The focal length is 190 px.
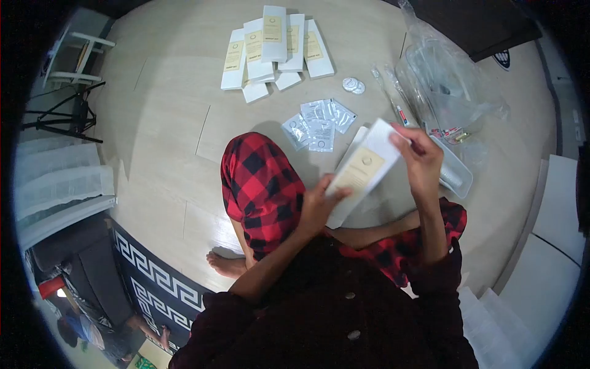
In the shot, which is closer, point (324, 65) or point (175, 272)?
point (324, 65)

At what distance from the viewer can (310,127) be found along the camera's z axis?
450mm

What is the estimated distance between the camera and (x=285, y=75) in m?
0.41

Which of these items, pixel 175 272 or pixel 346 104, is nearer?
pixel 346 104

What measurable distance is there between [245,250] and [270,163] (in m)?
0.24

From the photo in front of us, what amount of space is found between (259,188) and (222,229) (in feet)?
0.84

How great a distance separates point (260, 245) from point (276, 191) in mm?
123

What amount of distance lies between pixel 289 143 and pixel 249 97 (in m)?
0.16

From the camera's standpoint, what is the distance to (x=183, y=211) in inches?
20.63

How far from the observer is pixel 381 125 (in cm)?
23.8

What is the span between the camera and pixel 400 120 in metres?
0.43

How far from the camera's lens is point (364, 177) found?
290 millimetres

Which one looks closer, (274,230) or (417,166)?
(417,166)

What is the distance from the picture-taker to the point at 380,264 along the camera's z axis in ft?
1.33

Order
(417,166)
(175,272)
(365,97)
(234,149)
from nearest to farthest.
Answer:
(417,166) < (234,149) < (365,97) < (175,272)

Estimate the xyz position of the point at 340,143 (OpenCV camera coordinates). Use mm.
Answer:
(93, -114, 456)

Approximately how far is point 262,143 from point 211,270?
487 mm

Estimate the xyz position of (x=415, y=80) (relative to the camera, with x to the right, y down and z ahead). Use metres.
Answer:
(0.274, -0.267, 0.345)

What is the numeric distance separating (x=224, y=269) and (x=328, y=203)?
37.6cm

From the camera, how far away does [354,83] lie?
1.343ft

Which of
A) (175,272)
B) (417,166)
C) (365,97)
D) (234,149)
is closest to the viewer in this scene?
(417,166)

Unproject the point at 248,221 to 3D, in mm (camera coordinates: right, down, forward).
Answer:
(-112, 66, 371)

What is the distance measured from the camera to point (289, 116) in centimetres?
44.7
